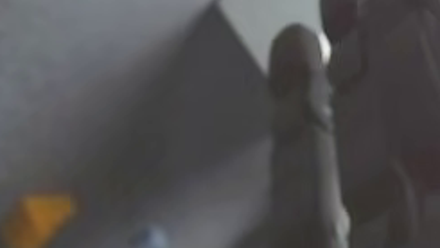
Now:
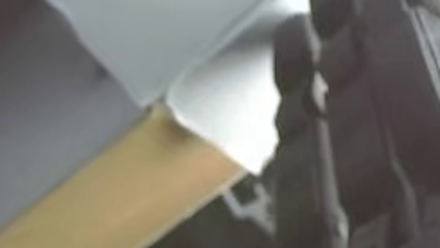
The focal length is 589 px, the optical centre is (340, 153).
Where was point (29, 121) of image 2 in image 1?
[206, 224]
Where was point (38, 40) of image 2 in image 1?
[241, 165]
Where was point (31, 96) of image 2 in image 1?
[216, 205]
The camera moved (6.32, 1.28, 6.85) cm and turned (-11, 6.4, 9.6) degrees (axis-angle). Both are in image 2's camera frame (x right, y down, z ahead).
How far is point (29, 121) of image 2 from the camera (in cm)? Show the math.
In image 1: (206, 224)
Lens distortion: small
Corrected for the turn = (206, 224) rotated by (11, -6.4, -9.6) degrees = (141, 139)
Shift in x = 141 - 29 = 112 px
Pixels from centre = 141 - 340 = -199 px
Depth = (focal length · move right - pixels from centre · move ahead) / shift = (589 · 6.32 - (-199) · 6.85) / 112 = (3722.48 - (-1363.15)) / 112 = 5085.63 / 112 = 45.4 cm
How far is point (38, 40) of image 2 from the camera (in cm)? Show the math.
In image 1: (241, 165)
Lens distortion: small
Corrected for the turn = (241, 165) rotated by (11, -6.4, -9.6) degrees = (164, 73)
Shift in x = 164 - 38 = 126 px
Pixels from centre = 164 - 340 = -176 px
Depth = (focal length · move right - pixels from centre · move ahead) / shift = (589 · 6.32 - (-176) · 6.85) / 126 = (3722.48 - (-1205.6)) / 126 = 4928.08 / 126 = 39.1 cm
